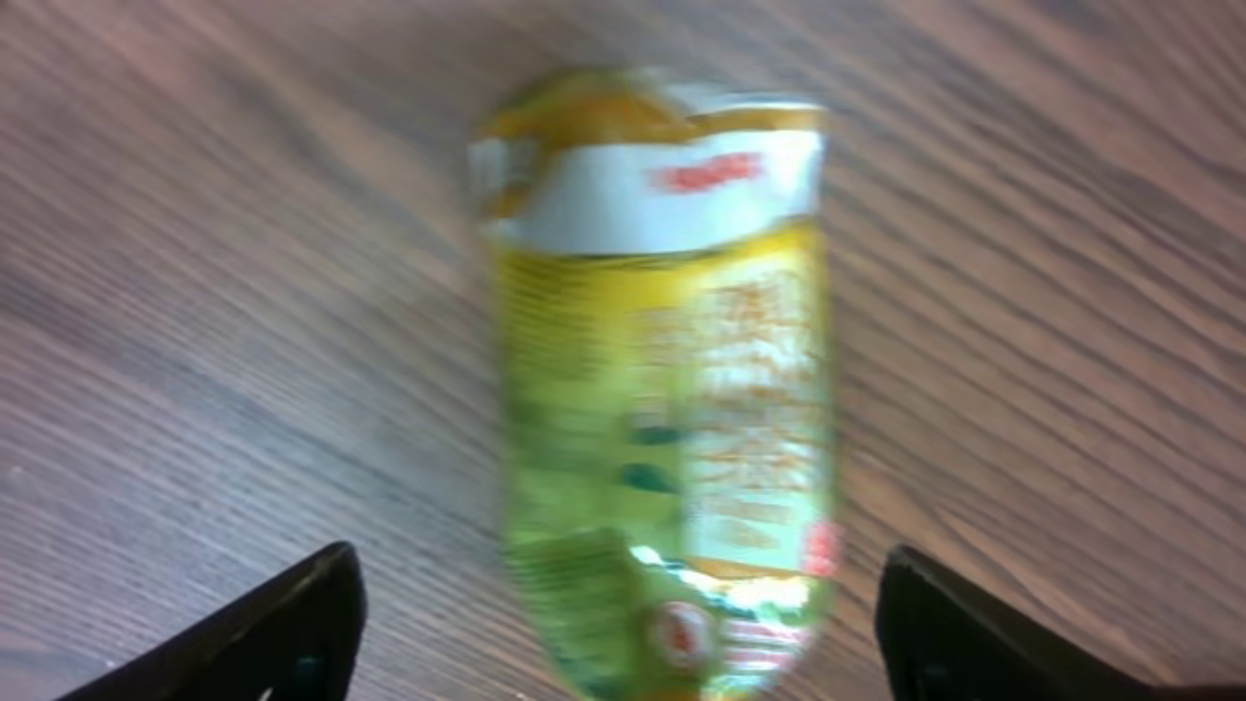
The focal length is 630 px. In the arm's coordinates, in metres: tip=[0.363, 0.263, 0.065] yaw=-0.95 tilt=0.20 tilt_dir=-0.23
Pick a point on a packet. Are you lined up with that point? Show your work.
Packet: at (647, 168)
Going straight down, the gripper lands at: (577, 402)
Error right in the picture ≈ 0.012 m
Error up in the picture ≈ 0.059 m
Picture right, in the arm's axes = (cos(yaw), sin(yaw)) = (cos(-0.95), sin(-0.95)) = (0.582, -0.813)
Picture up, in the arm's axes = (-sin(yaw), cos(yaw)) = (0.813, 0.582)
Move = error right × picture right + error up × picture up = 0.012 × (0.582, -0.813) + 0.059 × (0.813, 0.582) = (0.055, 0.025) m
New position = tip + move = (0.363, 0.263) + (0.055, 0.025) = (0.418, 0.288) m
Distance to move = √(0.055² + 0.025²) = 0.060 m
Lined up (within 0.02 m)? 0.060 ≥ 0.02, so no
